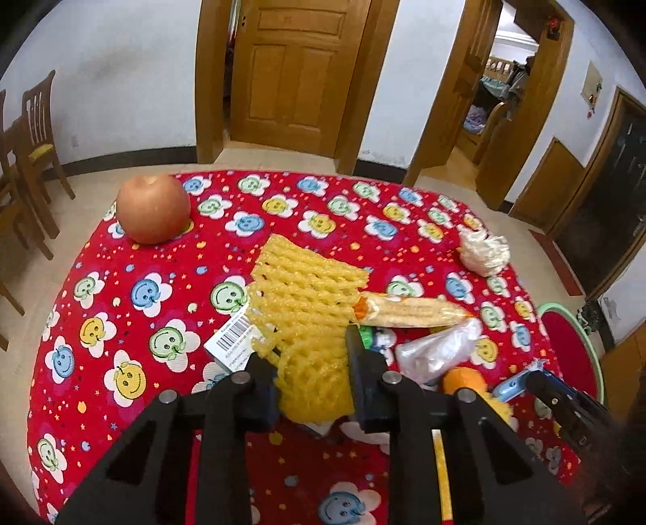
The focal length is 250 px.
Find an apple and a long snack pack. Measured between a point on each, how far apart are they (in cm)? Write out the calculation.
Apple: at (153, 208), depth ~ 17.6 cm
Long snack pack: at (411, 311), depth ~ 15.9 cm
Offset in the image plane ~ 22.2 cm
Depth offset = 17.6 - 15.9 = 1.7 cm
Straight-line distance = sqrt(offset in the image plane**2 + depth offset**2) = sqrt(22.2**2 + 1.7**2) = 22.3 cm
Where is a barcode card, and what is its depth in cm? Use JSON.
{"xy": [232, 343], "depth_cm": 13.8}
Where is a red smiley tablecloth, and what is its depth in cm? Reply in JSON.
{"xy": [133, 291], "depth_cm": 16.4}
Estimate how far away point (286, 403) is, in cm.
8.7
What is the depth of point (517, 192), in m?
1.544
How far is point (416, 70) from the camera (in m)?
0.943
